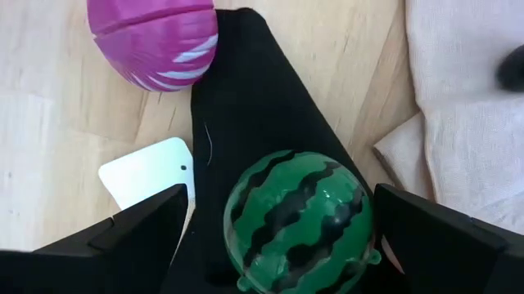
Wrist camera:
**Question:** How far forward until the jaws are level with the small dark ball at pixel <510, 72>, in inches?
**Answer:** 1.4 inches.

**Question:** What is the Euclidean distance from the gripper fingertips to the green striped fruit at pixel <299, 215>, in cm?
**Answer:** 2.3 centimeters.

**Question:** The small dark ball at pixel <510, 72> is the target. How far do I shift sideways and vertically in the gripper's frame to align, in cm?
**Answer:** Right 10.9 centimeters and up 4.6 centimeters.

